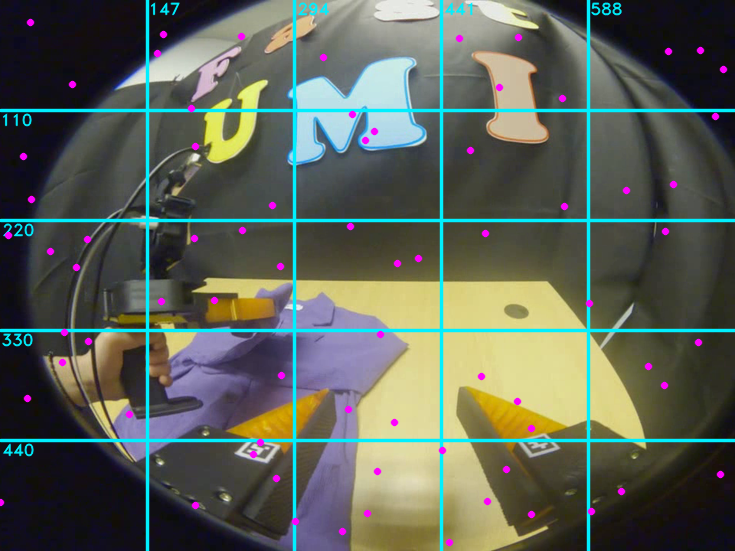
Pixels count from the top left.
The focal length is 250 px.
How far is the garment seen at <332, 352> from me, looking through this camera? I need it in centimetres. ~38.5cm
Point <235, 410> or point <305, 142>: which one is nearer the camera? point <235, 410>
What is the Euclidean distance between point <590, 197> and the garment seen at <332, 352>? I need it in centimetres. ~66.7cm
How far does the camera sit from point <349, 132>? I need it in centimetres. ~46.7cm
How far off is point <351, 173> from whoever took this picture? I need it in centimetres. ~51.9cm
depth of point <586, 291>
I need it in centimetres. ~44.0cm
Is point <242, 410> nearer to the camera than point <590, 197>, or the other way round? point <242, 410>
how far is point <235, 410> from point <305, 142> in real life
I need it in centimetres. ~64.2cm
